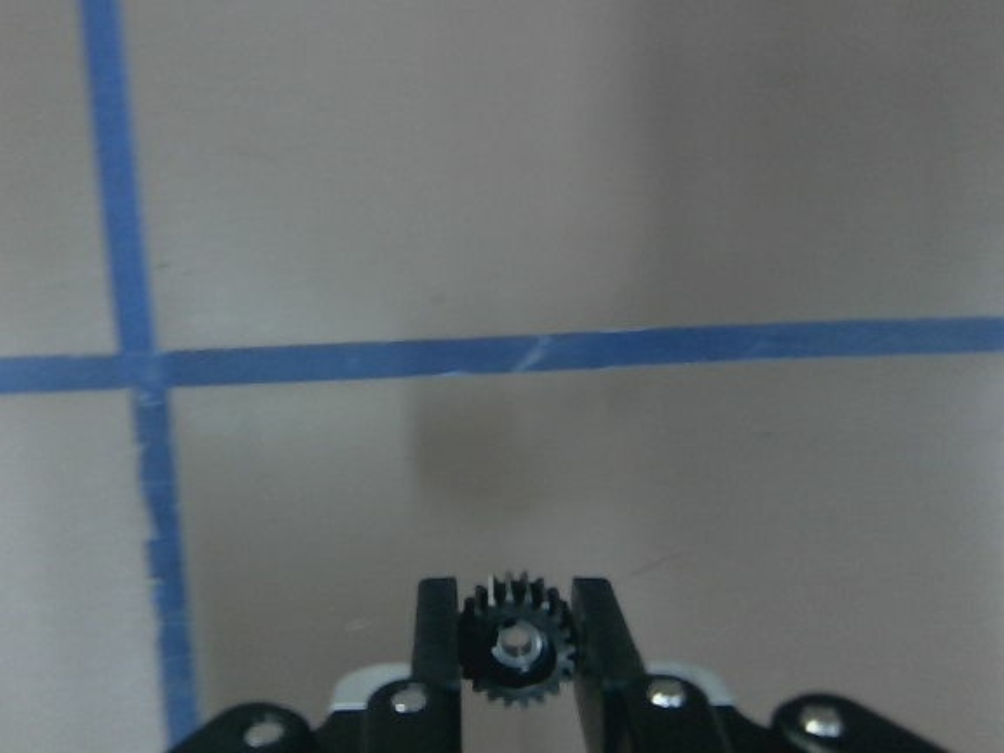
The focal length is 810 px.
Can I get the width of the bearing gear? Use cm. 1.9 centimetres.
